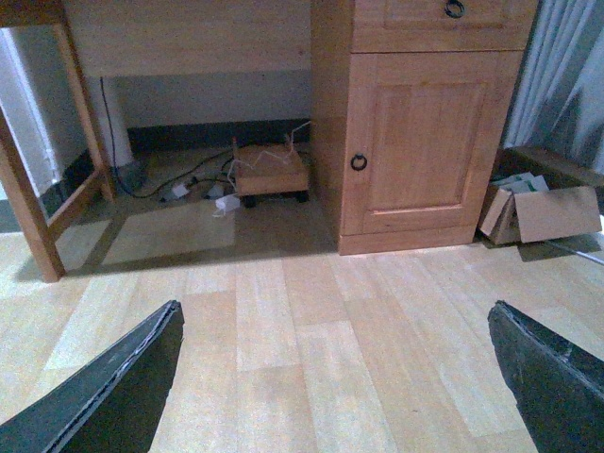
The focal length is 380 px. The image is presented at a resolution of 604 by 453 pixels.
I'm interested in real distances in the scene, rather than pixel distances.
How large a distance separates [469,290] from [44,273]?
1.095 meters

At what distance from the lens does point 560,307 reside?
2.888ft

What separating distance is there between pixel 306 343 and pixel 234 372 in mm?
160

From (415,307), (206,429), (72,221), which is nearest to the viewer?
(206,429)

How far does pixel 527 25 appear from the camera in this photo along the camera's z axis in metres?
0.842

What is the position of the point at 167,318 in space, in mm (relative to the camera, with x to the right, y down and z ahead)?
(-32, 21, 90)

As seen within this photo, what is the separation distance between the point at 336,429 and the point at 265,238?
62.1 centimetres

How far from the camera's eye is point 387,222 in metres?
1.054

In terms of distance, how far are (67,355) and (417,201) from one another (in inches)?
36.13

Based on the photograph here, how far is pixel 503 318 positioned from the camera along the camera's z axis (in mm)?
94

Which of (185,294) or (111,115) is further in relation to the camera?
(111,115)

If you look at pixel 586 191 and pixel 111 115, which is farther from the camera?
pixel 111 115

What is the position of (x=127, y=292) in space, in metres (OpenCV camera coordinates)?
(-0.445, 0.156, 0.954)

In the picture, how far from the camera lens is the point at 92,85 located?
124.4 centimetres

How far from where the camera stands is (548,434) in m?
0.080

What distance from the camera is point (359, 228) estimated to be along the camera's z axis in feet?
3.451

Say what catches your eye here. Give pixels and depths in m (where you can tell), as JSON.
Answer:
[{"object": "cabinet door", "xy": [429, 131], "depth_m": 0.940}, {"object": "open cardboard box", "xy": [539, 209]}]

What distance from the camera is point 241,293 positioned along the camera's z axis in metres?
0.945
